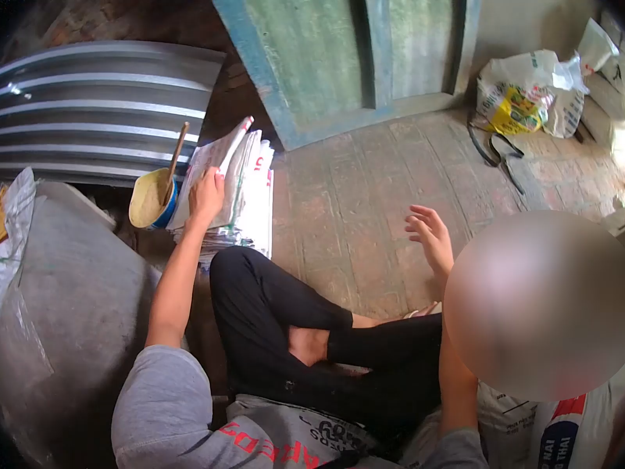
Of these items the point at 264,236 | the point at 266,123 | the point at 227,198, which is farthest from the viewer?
the point at 266,123

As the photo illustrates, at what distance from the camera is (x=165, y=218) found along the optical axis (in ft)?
2.168

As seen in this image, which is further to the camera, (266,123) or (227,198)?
(266,123)

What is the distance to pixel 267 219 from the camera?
0.745 m

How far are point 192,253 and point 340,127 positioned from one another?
2.176 ft

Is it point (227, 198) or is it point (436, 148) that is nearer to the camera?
point (227, 198)

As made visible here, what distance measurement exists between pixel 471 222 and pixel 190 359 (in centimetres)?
76.9

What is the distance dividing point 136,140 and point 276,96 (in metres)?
0.535

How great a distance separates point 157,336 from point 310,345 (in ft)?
1.106

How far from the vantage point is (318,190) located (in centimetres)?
77.3

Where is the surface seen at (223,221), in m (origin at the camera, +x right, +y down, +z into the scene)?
(-0.221, -0.032, 0.566)

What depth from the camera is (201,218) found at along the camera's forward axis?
447mm

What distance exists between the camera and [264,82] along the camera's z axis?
561 millimetres

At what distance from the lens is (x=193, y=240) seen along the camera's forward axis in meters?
0.419

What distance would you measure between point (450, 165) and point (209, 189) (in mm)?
743

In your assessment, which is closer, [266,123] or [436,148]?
[436,148]

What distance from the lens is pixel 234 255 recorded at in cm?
51.8

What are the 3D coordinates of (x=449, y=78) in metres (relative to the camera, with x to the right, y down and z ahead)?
(0.518, -0.597, 0.657)

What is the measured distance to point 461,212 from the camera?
638mm

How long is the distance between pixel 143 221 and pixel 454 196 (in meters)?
1.080

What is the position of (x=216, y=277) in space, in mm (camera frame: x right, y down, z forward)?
(-214, 96, 497)

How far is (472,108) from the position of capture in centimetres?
72.8

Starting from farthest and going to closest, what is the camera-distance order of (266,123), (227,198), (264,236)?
1. (266,123)
2. (264,236)
3. (227,198)
